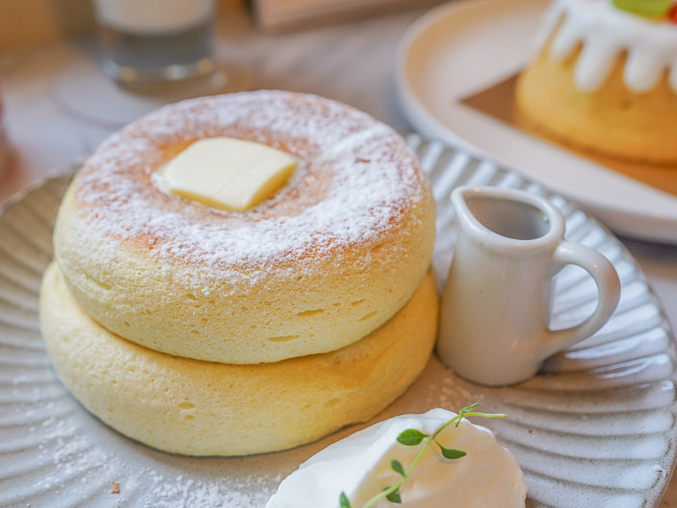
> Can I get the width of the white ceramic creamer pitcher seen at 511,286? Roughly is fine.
~0.06 meters.
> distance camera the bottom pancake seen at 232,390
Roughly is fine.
~0.30 meters.
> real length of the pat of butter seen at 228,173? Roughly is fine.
~0.04 meters.
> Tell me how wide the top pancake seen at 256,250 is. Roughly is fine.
~0.11 meters.
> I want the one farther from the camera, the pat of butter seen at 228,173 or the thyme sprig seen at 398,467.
The pat of butter.
